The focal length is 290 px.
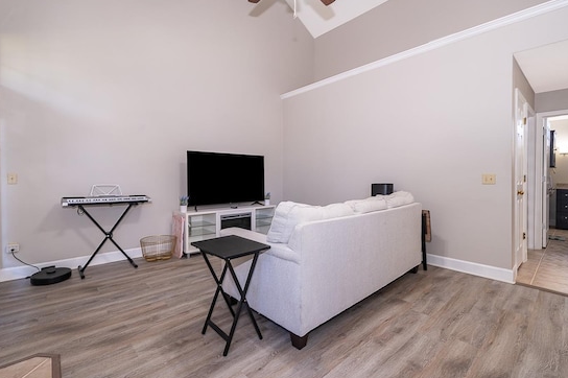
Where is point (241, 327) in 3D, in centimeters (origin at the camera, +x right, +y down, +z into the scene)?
(-31, 102, 214)

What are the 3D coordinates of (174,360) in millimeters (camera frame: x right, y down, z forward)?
(-663, 1038, 1762)

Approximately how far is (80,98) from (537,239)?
6.47m

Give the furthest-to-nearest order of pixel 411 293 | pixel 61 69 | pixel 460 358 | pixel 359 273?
1. pixel 61 69
2. pixel 411 293
3. pixel 359 273
4. pixel 460 358

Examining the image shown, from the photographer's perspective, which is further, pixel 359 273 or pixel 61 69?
pixel 61 69

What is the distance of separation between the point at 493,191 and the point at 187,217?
142 inches

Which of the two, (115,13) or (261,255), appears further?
(115,13)

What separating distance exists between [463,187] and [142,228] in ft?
13.3

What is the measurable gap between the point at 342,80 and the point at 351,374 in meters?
3.89

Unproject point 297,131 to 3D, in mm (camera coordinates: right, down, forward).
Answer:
(233, -1064, 5221)

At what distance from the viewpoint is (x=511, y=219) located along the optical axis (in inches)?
117

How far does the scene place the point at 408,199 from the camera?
10.2 ft

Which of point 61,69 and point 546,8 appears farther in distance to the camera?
point 61,69

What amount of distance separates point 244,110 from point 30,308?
372 cm

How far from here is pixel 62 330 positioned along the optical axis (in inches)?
82.1

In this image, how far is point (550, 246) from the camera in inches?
174

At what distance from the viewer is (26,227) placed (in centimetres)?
316

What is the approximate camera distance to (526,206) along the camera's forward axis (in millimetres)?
3947

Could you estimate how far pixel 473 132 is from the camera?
124 inches

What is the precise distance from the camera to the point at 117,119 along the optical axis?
3.65m

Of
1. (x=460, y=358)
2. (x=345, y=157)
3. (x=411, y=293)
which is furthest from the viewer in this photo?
(x=345, y=157)

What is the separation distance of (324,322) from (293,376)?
0.44 m

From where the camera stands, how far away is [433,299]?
2.61m
